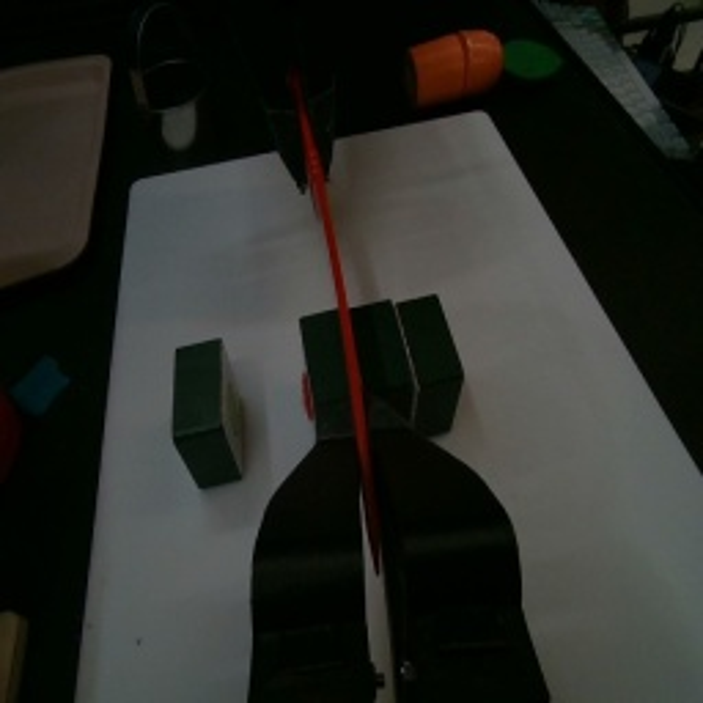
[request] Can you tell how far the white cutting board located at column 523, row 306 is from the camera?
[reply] 9.8 inches
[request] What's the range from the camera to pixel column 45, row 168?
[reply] 13.1 inches
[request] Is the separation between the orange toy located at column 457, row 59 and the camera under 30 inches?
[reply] Yes
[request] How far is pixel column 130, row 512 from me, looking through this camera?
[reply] 7.7 inches
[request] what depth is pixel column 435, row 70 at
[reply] 13.3 inches
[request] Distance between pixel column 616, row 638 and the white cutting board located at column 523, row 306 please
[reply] 5.3 inches
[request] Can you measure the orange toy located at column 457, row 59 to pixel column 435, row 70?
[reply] 0.8 inches
